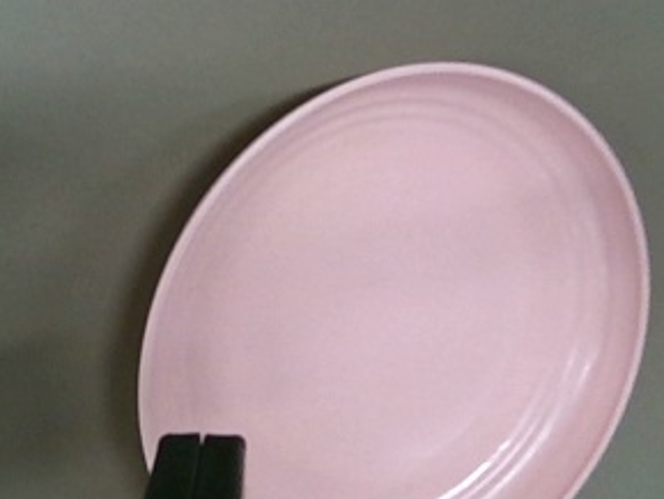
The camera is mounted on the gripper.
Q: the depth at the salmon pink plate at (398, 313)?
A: 32.6 centimetres
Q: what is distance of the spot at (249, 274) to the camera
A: 29.3 centimetres
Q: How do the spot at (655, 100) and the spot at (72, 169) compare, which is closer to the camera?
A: the spot at (72, 169)
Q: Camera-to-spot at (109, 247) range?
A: 27.3 centimetres
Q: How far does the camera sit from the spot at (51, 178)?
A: 25.8 centimetres
